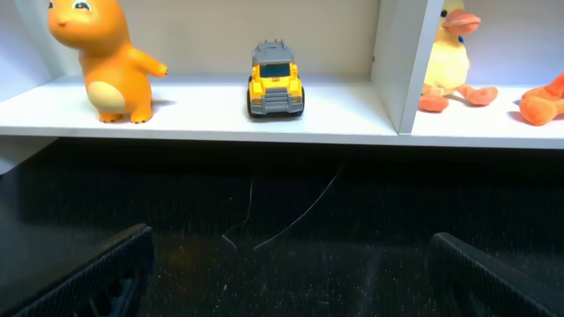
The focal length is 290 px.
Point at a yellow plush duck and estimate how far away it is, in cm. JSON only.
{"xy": [449, 62], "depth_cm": 32.4}
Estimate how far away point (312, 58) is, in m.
0.445
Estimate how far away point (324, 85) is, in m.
0.411
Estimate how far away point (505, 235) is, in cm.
28.7
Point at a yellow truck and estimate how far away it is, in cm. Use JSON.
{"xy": [275, 92], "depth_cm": 29.6}
